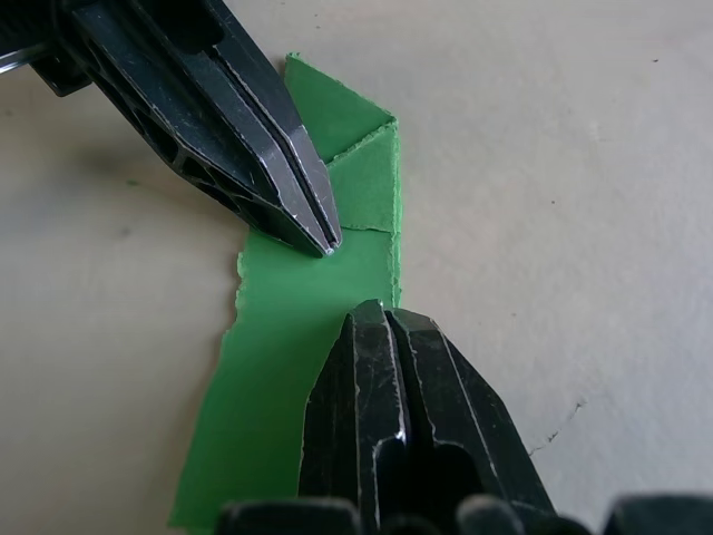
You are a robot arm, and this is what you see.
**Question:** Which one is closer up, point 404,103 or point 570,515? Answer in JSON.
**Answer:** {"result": "point 570,515"}

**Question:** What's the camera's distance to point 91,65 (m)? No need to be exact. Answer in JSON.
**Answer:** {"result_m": 0.10}

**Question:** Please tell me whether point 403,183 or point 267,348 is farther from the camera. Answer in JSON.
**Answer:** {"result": "point 403,183"}

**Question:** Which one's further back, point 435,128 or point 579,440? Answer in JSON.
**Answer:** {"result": "point 435,128"}

